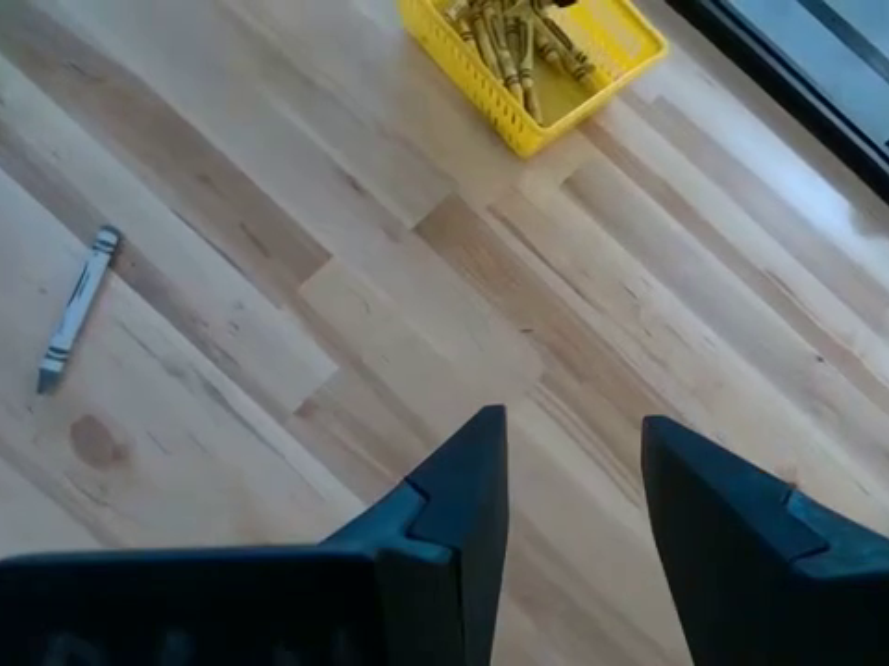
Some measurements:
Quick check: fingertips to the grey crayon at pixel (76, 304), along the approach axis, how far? About 0.203 meters.
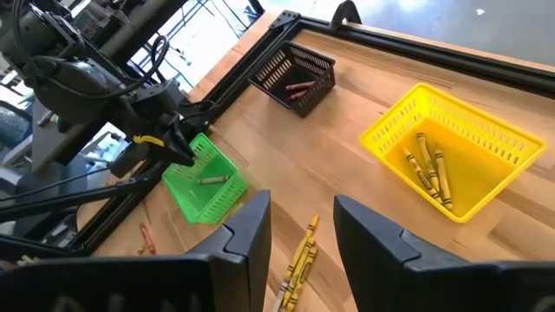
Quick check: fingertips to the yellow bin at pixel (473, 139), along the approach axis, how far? About 0.227 meters.
